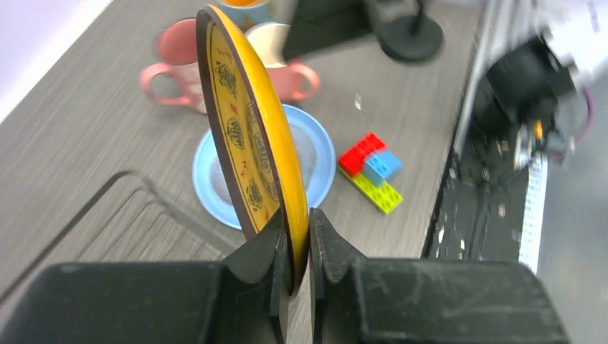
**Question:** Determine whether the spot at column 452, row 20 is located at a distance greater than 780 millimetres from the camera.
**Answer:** No

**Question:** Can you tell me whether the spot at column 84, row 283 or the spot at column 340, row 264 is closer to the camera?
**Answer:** The spot at column 84, row 283

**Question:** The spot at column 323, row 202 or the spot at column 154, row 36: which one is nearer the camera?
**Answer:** The spot at column 323, row 202

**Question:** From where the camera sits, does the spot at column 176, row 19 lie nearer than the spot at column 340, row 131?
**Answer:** No

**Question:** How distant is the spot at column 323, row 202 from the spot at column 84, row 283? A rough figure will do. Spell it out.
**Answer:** Four hundred eight millimetres

